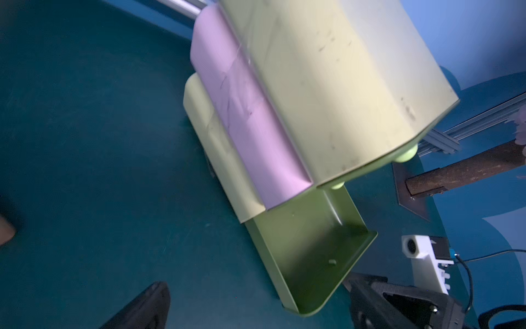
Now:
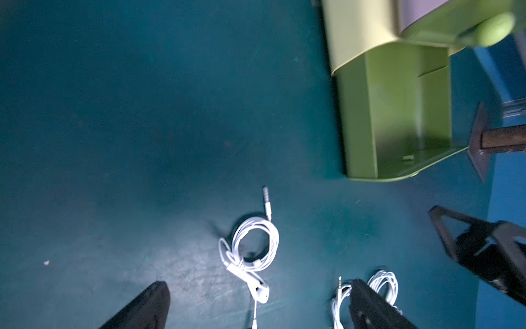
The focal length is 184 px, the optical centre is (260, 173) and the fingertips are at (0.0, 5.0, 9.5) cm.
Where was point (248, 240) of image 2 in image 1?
out of view
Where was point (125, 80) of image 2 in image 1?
out of view
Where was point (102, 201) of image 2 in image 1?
out of view
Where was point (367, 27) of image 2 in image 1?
[246, 203]
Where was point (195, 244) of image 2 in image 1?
out of view
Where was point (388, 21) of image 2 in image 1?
[257, 200]
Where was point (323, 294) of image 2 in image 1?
out of view
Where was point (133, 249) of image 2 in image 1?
out of view
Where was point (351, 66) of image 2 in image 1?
[249, 223]
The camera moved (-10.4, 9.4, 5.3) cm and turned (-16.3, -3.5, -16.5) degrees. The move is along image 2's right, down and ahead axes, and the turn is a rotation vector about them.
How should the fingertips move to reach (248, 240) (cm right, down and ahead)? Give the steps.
In image 1: out of view, so can't triangulate
Estimated depth: about 19.0 cm
Right of the camera: about -1.2 cm
Down from the camera: about 6.5 cm
Offset = (right, down, depth) - fingertips = (-1.2, 6.5, 19.0) - (0.0, 5.0, 9.5) = (-1.2, 1.5, 9.5) cm
Would closing now pinch that exact spot? no
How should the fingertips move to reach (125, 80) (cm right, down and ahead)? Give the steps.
In image 1: out of view, so can't triangulate
Estimated depth: about 14.1 cm
Right of the camera: about -10.3 cm
Down from the camera: about -6.7 cm
Offset = (right, down, depth) - fingertips = (-10.3, -6.7, 14.1) - (0.0, 5.0, 9.5) = (-10.3, -11.7, 4.6) cm
Would closing now pinch that exact spot? no
